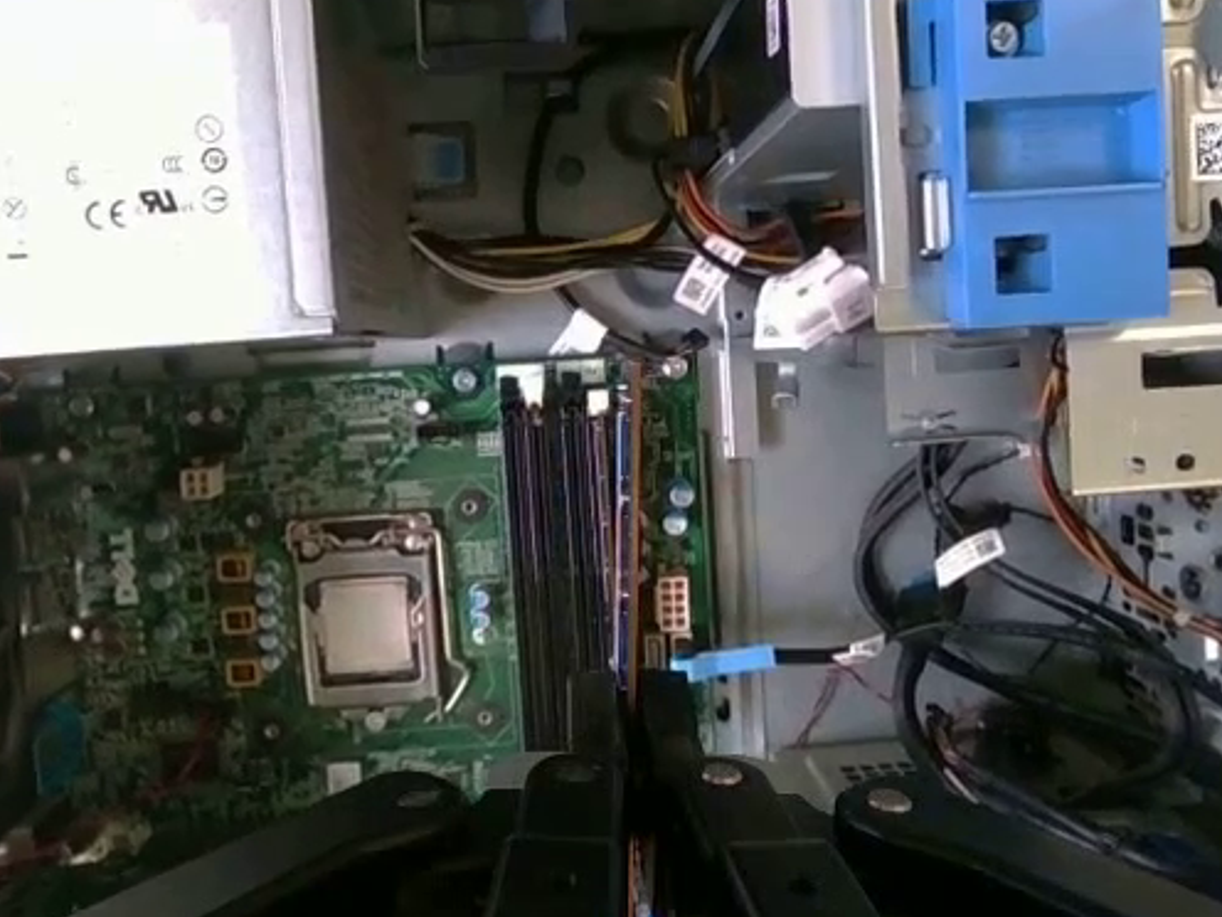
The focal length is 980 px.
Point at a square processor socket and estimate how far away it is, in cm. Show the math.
Location: (370, 570)
Edge pixels: (362, 516), (382, 703)
Span in pixels = √((382 - 362)² + (703 - 516)²) = 188 px
True span ≈ 6.5 cm
Distance from the camera = focal length × true span / span in pixels = 980 × 6.5 / 188 = 33.9 cm
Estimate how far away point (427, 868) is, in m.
0.103
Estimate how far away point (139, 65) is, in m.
0.187
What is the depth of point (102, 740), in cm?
34.1
